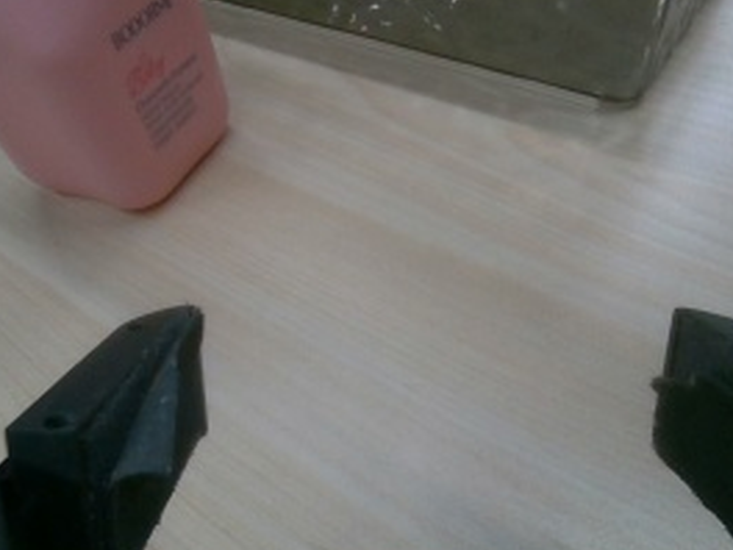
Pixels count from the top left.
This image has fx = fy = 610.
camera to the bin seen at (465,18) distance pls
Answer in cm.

24.3 cm

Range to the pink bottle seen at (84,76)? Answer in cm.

18.0 cm

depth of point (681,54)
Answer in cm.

25.3 cm

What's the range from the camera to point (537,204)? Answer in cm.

20.6 cm

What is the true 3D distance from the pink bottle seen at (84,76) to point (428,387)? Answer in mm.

135 mm

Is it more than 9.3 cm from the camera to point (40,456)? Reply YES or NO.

NO

